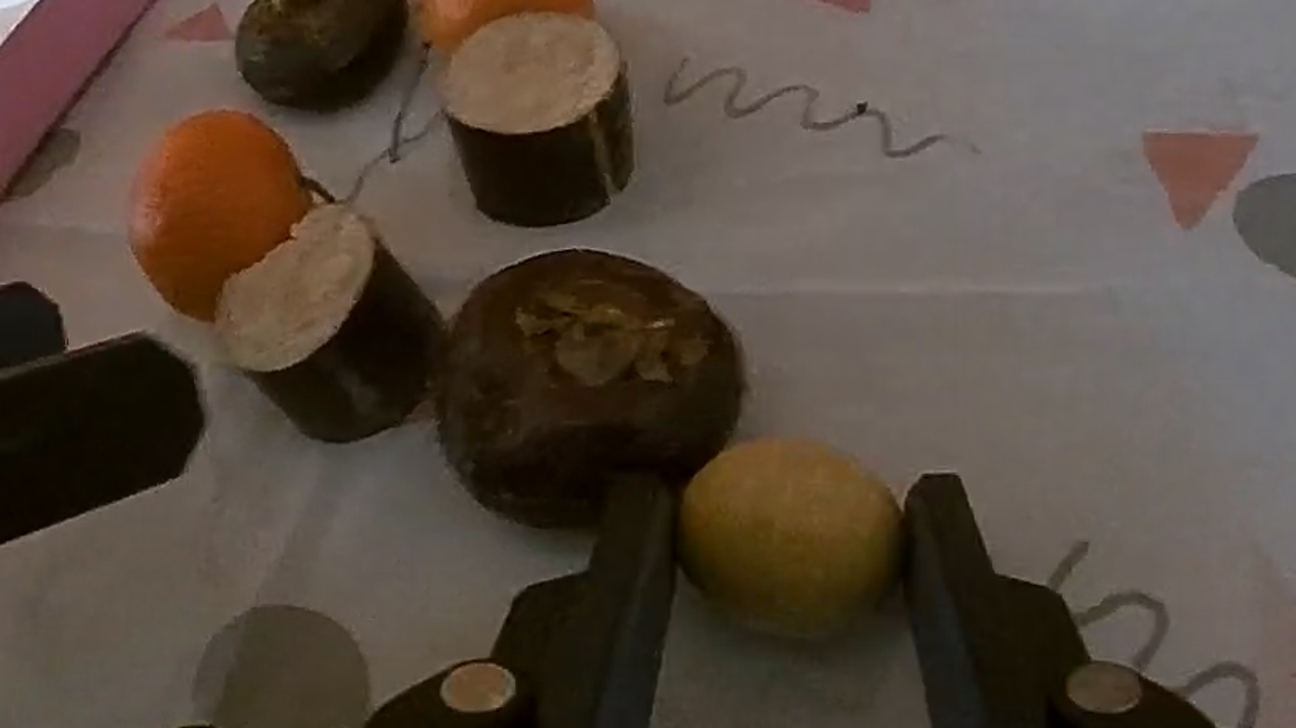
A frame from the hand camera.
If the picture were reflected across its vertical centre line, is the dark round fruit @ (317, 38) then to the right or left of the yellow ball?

right

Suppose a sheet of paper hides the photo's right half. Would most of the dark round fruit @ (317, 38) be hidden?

no

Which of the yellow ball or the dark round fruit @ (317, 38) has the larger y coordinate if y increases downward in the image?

the yellow ball

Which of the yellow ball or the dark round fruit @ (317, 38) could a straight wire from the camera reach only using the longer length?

the dark round fruit

